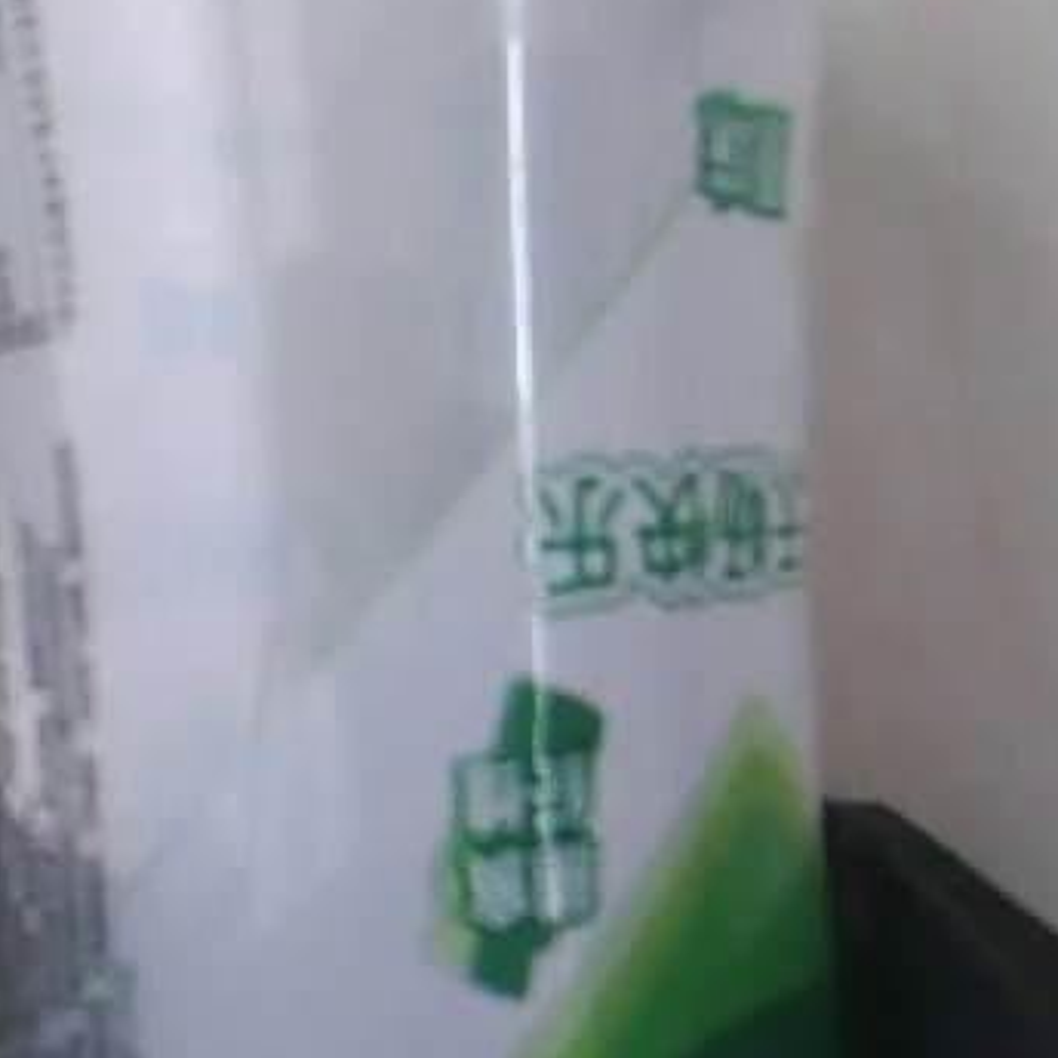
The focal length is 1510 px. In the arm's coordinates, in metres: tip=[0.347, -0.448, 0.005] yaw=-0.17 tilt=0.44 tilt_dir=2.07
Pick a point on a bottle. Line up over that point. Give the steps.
Bottle: at (385, 607)
Spot straight below the gripper: (399, 906)
Offset right in the image ≈ 0.011 m
Offset up in the image ≈ 0.027 m
Image right, in the arm's axes = (cos(yaw), sin(yaw)) = (cos(-0.17), sin(-0.17)) = (0.986, -0.169)
Image up, in the arm's axes = (-sin(yaw), cos(yaw)) = (0.169, 0.986)
Move = offset right × image right + offset up × image up = 0.011 × (0.986, -0.169) + 0.027 × (0.169, 0.986) = (0.015, 0.025) m
Target = tip + move = (0.347, -0.448) + (0.015, 0.025) = (0.362, -0.423) m
Distance to move = √(0.015² + 0.025²) = 0.029 m
Lined up before moving (within 0.02 m)? 0.029 ≥ 0.02, so no
